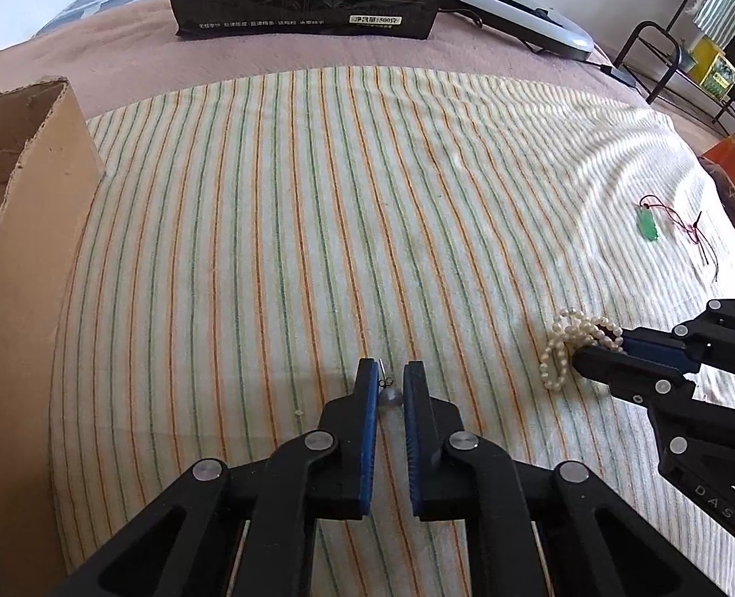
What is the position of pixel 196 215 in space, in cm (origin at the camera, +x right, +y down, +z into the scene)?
(-7.9, -3.7, 15.0)

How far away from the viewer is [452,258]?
16.0 centimetres

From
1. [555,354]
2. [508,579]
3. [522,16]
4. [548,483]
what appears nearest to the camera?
[508,579]

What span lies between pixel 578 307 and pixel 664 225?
149 mm

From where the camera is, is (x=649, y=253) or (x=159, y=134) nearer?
(x=159, y=134)

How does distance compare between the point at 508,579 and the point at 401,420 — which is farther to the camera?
the point at 401,420

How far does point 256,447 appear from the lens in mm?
115

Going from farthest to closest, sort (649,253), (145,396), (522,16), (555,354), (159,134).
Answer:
(522,16) > (649,253) > (159,134) > (555,354) > (145,396)

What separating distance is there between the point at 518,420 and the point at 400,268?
0.082m

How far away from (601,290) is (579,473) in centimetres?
14.0

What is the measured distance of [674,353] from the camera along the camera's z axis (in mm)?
113

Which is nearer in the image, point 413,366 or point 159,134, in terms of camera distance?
point 413,366

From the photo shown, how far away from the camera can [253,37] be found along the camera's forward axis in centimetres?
23.1

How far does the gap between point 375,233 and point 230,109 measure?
0.122 m

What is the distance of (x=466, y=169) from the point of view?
189 millimetres

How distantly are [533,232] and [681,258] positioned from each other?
0.151 m

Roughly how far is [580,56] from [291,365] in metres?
0.471

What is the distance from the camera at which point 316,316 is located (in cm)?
13.9

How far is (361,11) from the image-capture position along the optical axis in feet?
0.760

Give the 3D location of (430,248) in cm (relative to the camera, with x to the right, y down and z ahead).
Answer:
(2.9, -2.3, 16.1)

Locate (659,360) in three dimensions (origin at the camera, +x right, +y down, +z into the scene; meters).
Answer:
(0.130, 0.030, 0.120)

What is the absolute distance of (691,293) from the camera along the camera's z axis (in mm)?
185

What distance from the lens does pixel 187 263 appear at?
140 millimetres
